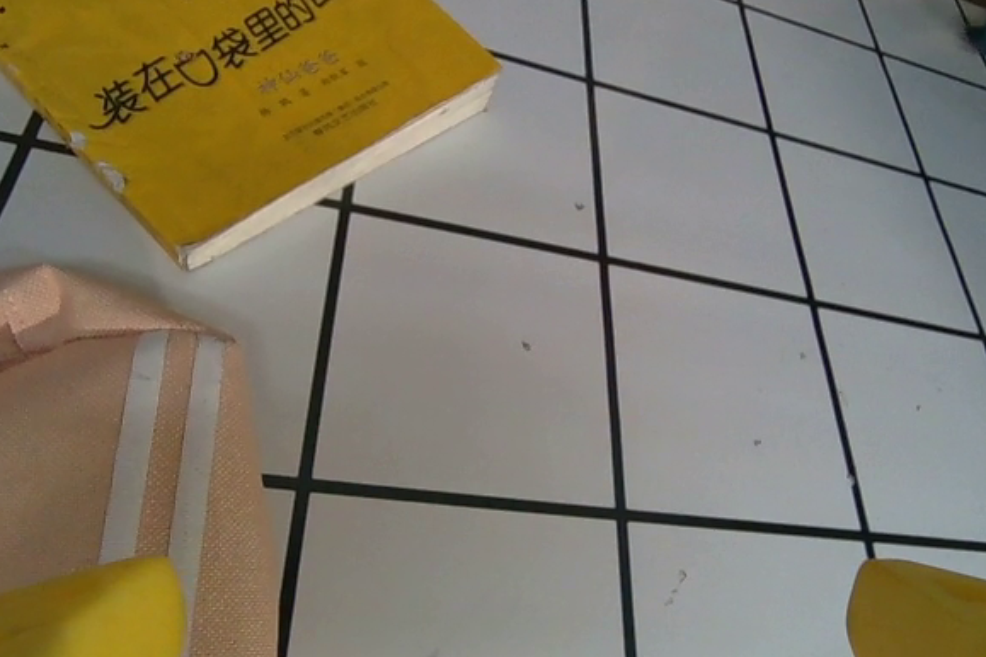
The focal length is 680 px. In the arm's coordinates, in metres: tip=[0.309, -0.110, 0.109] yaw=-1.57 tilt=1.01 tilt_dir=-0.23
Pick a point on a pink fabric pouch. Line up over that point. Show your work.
Pink fabric pouch: pixel (82, 448)
Going straight down, the gripper lands at: (383, 653)
Offset right in the image ≈ -0.077 m
Offset up in the image ≈ 0.039 m
Image right, in the arm's axes = (cos(yaw), sin(yaw)) = (cos(-1.57), sin(-1.57)) = (0.001, -1.000)
Image up, in the arm's axes = (-sin(yaw), cos(yaw)) = (1.000, 0.001)
Move = offset right × image right + offset up × image up = -0.077 × (0.001, -1.000) + 0.039 × (1.000, 0.001) = (0.039, 0.077) m
New position = tip + move = (0.309, -0.110) + (0.039, 0.077) = (0.348, -0.033) m
Length of the move = √(0.039² + 0.077²) = 0.086 m
Lined up to begin with (within 0.02 m)? 0.086 ≥ 0.02, so no
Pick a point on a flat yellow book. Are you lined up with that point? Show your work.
Flat yellow book: pixel (220, 55)
Going straight down, the gripper lands at: (383, 653)
Offset right in the image ≈ -0.076 m
Offset up in the image ≈ 0.186 m
Image right, in the arm's axes = (cos(yaw), sin(yaw)) = (cos(-1.57), sin(-1.57)) = (0.001, -1.000)
Image up, in the arm's axes = (-sin(yaw), cos(yaw)) = (1.000, 0.001)
Move = offset right × image right + offset up × image up = -0.076 × (0.001, -1.000) + 0.186 × (1.000, 0.001) = (0.186, 0.076) m
New position = tip + move = (0.309, -0.110) + (0.186, 0.076) = (0.495, -0.034) m
Length of the move = √(0.186² + 0.076²) = 0.201 m
Lined up (within 0.02 m)? 0.201 ≥ 0.02, so no
